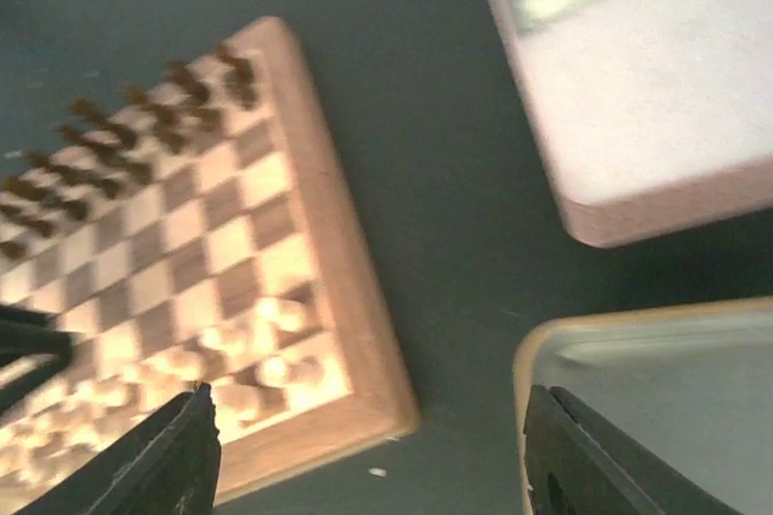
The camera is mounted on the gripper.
The along-axis distance from the fingertips to the checkered board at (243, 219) works out to 222 mm.
The gap between the jaw tips and the pawn at (14, 250) is about 407 mm.
Seen from the wrist camera, the checkered board is offset from the fingertips by 73 mm left.
